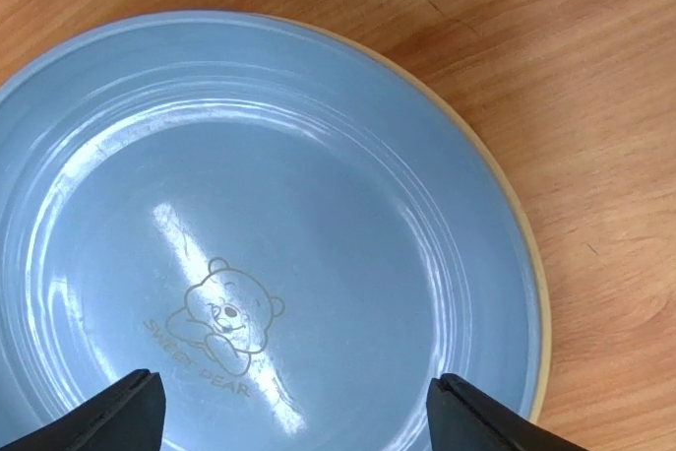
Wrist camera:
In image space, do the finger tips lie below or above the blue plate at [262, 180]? The finger tips appear below the blue plate at [262, 180] in the image.
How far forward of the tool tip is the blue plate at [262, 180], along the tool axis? Along where the gripper points, the separation between its tips and the blue plate at [262, 180] is 7.8 cm.
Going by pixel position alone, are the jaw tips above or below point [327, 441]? The jaw tips appear above point [327, 441] in the photo.
